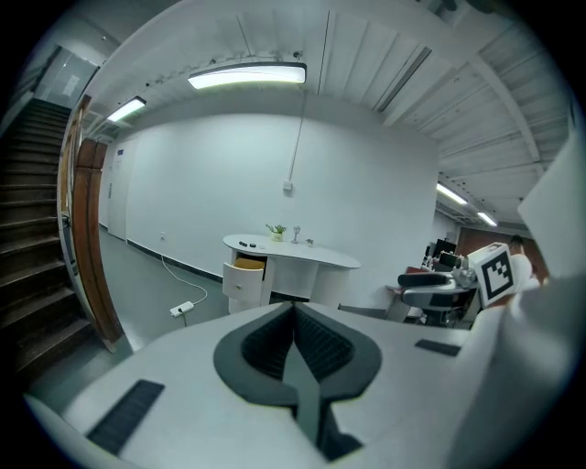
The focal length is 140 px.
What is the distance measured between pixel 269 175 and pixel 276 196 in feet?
0.842

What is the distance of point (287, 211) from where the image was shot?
1.507m

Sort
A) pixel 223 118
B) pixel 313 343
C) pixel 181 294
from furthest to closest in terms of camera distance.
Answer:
pixel 223 118 → pixel 181 294 → pixel 313 343

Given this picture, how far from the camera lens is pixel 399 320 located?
1232 mm

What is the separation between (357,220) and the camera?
1469 millimetres

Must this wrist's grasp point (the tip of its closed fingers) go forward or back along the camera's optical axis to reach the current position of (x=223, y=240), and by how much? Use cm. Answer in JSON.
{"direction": "forward", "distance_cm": 93.6}

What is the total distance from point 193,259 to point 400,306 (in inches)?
109.84

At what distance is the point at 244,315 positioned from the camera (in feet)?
0.280

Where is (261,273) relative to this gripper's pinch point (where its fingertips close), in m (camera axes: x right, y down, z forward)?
(-0.206, 0.196, 0.720)

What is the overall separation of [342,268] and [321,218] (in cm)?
61.8

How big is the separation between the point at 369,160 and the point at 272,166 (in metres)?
1.119

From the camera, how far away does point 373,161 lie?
4.500 ft

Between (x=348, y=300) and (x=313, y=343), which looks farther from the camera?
(x=348, y=300)

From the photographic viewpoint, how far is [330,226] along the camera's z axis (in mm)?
1496

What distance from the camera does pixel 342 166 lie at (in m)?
1.403

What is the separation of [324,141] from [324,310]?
1.724 metres

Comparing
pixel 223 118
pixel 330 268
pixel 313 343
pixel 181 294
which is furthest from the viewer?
pixel 223 118

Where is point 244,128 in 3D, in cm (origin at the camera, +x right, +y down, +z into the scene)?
(-60.5, -129.0, 141.1)

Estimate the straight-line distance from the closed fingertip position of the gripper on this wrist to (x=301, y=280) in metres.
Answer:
1.597

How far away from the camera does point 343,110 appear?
1303mm

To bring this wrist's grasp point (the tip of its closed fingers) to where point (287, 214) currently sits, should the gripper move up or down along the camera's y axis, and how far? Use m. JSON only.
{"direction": "up", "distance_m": 0.259}

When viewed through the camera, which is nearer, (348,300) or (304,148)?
(304,148)

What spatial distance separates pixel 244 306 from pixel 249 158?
1.553 metres

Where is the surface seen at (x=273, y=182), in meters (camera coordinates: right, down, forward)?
(-0.221, -0.564, 1.478)

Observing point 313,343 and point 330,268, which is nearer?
point 313,343

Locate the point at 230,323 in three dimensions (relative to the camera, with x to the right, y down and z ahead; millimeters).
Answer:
(-39, 56, 72)

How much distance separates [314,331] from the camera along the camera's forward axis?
0.079m
